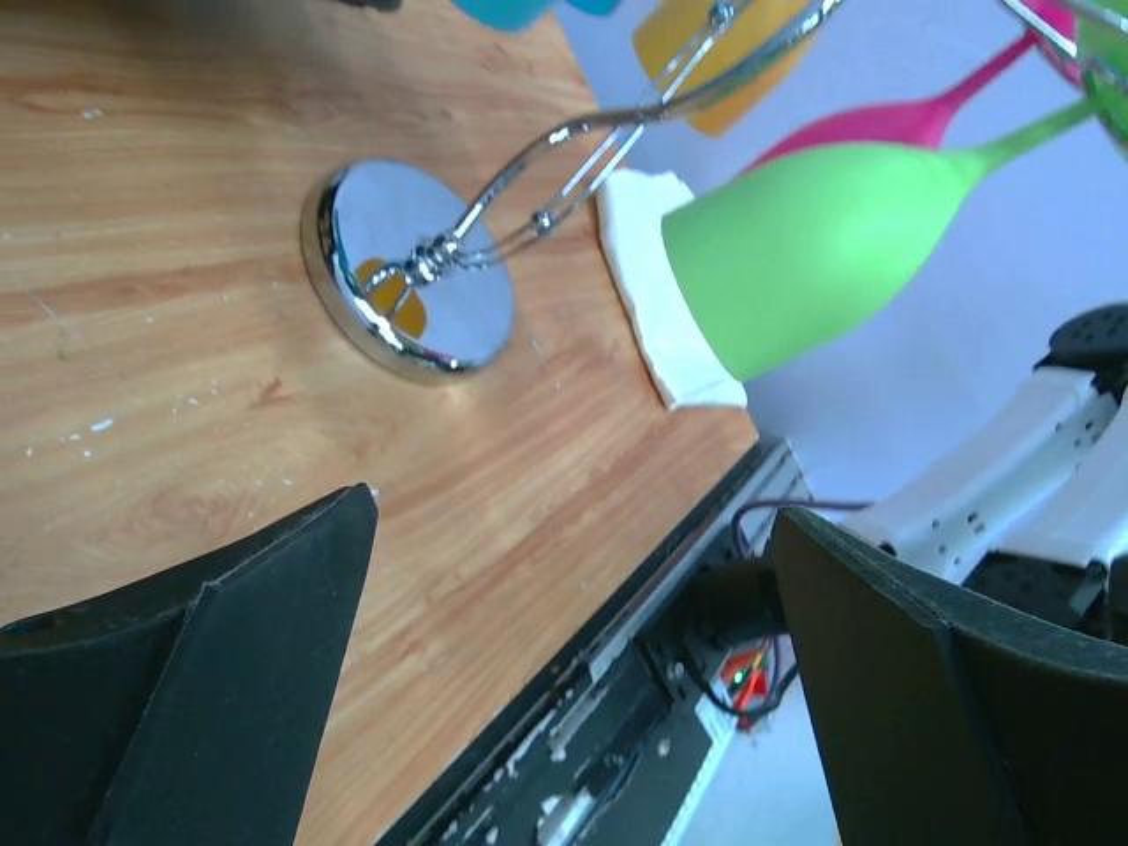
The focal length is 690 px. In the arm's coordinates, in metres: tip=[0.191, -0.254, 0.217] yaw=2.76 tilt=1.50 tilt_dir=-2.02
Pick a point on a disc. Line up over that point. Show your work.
Disc: pixel (374, 210)
Going straight down, the gripper lands at: (191, 673)
Offset right in the image ≈ 0.006 m
Offset up in the image ≈ 0.259 m
Image right, in the arm's axes = (cos(yaw), sin(yaw)) = (cos(2.76), sin(2.76)) = (-0.928, 0.372)
Image up, in the arm's axes = (-sin(yaw), cos(yaw)) = (-0.372, -0.928)
Move = offset right · image right + offset up · image up = 0.006 · (-0.928, 0.372) + 0.259 · (-0.372, -0.928) = (-0.102, -0.238) m
Target = tip + move = (0.191, -0.254) + (-0.102, -0.238) = (0.089, -0.492) m
Distance to move = √((-0.102)² + (-0.238)²) = 0.259 m
Lined up before the move (within 0.02 m)? 0.259 ≥ 0.02, so no
